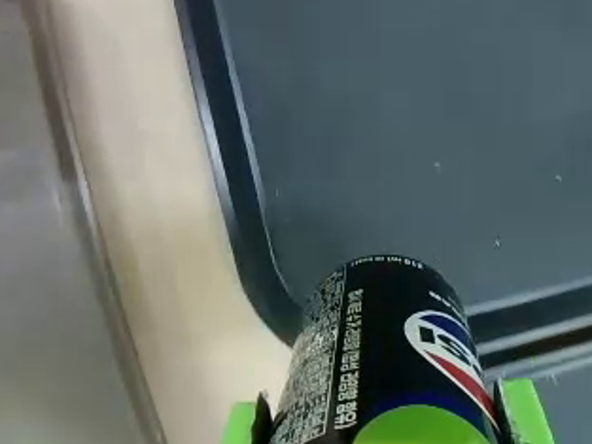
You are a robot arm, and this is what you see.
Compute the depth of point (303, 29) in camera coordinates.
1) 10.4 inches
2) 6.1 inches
1
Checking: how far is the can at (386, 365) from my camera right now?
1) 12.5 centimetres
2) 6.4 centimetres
1
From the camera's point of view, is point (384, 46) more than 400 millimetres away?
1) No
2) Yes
1
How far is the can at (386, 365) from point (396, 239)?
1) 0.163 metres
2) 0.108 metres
1
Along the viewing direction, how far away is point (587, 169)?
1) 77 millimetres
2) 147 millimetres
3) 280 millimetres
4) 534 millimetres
3
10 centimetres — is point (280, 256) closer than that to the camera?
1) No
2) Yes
1
